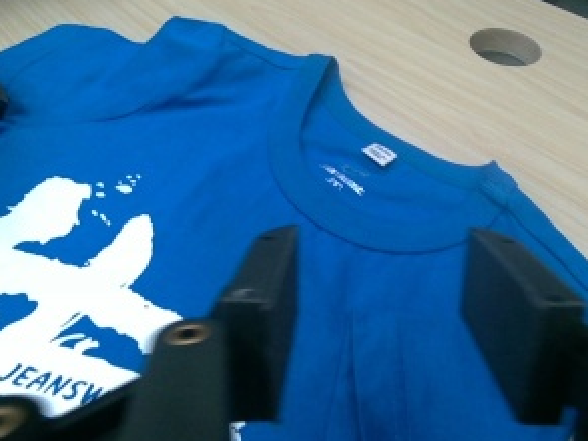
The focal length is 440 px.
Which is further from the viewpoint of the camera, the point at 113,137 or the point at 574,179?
the point at 113,137

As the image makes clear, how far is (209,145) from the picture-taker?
9.23 inches

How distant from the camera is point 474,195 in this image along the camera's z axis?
20.3cm

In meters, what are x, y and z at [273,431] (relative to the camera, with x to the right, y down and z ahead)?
(-0.006, 0.070, 0.145)

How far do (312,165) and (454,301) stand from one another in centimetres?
9.7

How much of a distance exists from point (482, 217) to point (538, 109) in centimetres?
10.4

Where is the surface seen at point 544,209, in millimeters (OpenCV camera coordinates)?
(122, -5, 200)

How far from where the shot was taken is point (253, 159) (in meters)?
0.226

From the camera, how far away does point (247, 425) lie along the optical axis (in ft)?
0.483

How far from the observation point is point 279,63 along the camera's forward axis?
0.894 ft

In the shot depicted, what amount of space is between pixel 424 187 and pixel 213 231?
103mm

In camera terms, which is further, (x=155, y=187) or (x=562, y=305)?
(x=155, y=187)

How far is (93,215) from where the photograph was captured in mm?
207

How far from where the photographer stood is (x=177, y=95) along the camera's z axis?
0.831ft

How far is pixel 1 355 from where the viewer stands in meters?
0.169

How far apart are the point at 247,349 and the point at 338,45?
0.881 feet

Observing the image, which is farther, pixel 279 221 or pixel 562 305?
pixel 279 221
